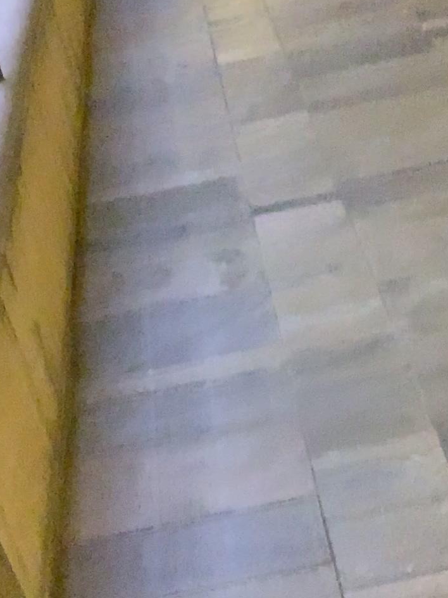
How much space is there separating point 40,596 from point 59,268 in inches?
33.2

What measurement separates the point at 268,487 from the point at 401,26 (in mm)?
2976

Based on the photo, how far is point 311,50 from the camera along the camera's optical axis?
4.61 metres

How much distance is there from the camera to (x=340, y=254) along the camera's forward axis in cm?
311

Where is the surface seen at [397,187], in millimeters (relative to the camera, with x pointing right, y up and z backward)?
(581, 372, -3392)

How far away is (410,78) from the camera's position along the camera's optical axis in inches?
163

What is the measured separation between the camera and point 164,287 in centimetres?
312

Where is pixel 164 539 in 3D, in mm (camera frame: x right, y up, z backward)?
(-134, -537, -2231)

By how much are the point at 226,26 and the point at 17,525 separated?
361 cm

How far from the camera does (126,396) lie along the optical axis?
2699 millimetres

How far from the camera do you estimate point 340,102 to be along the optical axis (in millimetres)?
4068

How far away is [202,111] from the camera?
13.8 feet

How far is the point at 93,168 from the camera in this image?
12.7 ft

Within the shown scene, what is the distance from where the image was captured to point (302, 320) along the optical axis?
2.85 m

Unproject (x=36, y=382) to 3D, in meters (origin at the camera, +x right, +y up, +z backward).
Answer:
(-0.40, -0.18, -2.17)
